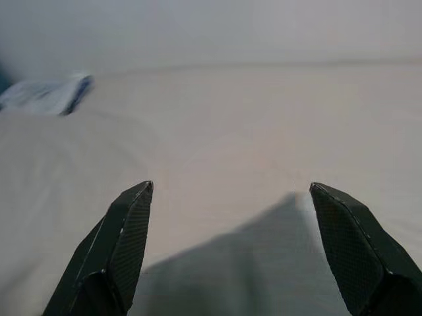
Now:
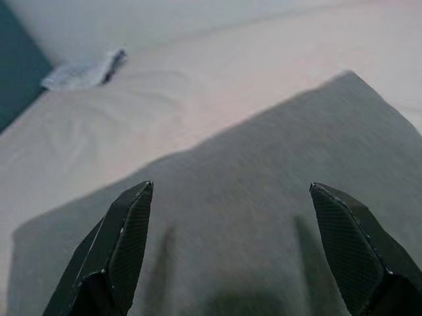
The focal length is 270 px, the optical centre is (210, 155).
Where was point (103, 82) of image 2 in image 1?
[68, 110]
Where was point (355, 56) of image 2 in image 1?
[315, 134]
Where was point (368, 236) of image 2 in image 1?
on the gripper
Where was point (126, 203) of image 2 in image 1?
on the gripper
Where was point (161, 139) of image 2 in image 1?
hidden
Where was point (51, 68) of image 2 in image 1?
[10, 84]
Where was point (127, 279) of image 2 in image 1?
on the gripper
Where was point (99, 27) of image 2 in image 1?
[67, 50]
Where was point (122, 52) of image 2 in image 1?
[90, 78]
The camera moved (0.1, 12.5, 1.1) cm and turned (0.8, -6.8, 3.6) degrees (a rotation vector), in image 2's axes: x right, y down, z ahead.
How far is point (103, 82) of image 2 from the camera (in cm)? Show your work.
Match in image 1: (68, 110)
Lens distortion: small
Corrected for the turn = (68, 110) rotated by (-0.8, 6.8, -3.6) degrees = (105, 124)
Parallax in y = 124 - 82 = 42 px
Pixels from centre = 124 - 155 = -31 px
Depth = (focal length × move down - pixels from centre × move ahead) / parallax = (270 × 12.5 - (-31) × 1.1) / 42 = (3375 - (-34.1)) / 42 = 3409.1 / 42 = 81.2 cm
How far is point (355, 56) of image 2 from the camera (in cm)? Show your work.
Match in image 1: (315, 134)
Lens distortion: small
Corrected for the turn = (315, 134) rotated by (-0.8, 6.8, -3.6) degrees = (352, 129)
Parallax in y = 129 - 56 = 73 px
Pixels from centre = 129 - 155 = -26 px
Depth = (focal length × move down - pixels from centre × move ahead) / parallax = (270 × 12.5 - (-26) × 1.1) / 73 = (3375 - (-28.6)) / 73 = 3403.6 / 73 = 46.6 cm
